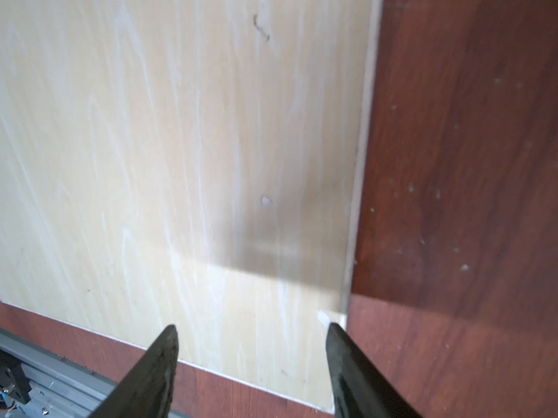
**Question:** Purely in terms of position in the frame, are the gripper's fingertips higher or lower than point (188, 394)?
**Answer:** higher

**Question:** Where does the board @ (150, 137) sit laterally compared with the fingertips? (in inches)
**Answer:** left by 2.0 in

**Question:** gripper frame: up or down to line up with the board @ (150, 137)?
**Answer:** up

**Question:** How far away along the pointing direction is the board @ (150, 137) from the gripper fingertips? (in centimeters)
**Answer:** 4.9 cm

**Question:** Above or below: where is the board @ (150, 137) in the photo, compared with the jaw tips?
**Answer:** above

